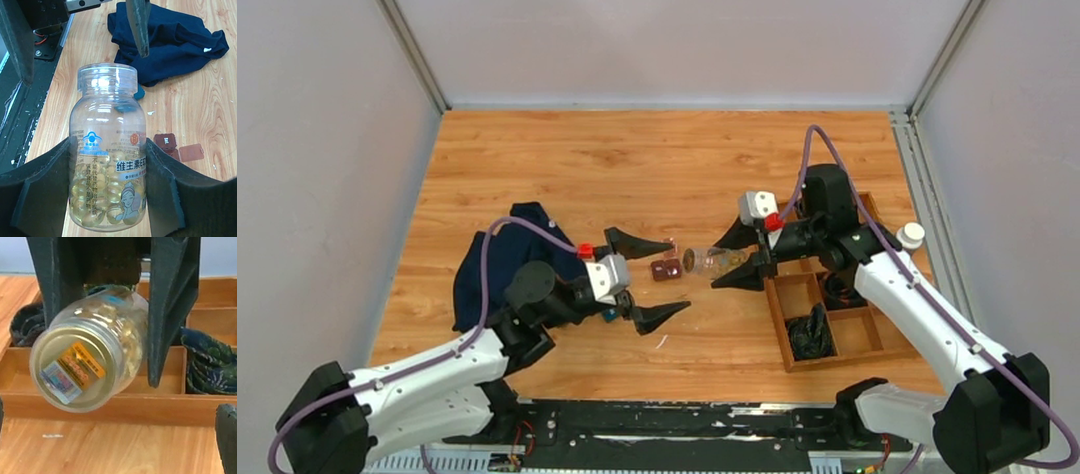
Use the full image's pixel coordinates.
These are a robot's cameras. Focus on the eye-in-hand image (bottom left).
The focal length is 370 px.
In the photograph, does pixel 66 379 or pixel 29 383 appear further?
pixel 29 383

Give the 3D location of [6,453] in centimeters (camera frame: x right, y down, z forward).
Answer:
(-13.5, 11.9, 43.9)

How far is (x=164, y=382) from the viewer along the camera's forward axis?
0.48 m

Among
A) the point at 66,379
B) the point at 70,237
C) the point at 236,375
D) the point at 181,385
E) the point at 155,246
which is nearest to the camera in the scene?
the point at 66,379

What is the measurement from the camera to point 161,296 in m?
0.19

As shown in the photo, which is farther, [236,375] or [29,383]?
[29,383]

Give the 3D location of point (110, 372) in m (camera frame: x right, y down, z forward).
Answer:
(-0.003, 0.007, 0.152)

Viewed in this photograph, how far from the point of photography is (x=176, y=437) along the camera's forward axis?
1.392ft

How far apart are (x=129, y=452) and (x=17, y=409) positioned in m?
0.16

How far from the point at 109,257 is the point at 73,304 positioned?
6.4cm

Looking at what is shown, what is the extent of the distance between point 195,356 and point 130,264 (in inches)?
8.59

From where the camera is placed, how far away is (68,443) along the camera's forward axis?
43.9 centimetres

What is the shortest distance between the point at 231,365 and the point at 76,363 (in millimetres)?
291

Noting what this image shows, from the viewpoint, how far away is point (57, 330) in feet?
0.50

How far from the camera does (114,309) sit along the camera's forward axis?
182 millimetres

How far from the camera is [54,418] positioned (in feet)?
1.53

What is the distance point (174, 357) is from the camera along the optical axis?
0.47m

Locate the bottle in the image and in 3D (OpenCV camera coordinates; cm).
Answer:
(85, 358), at (-1.4, 0.1, 15.1)

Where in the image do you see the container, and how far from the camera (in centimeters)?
(99,344), 15.0 centimeters
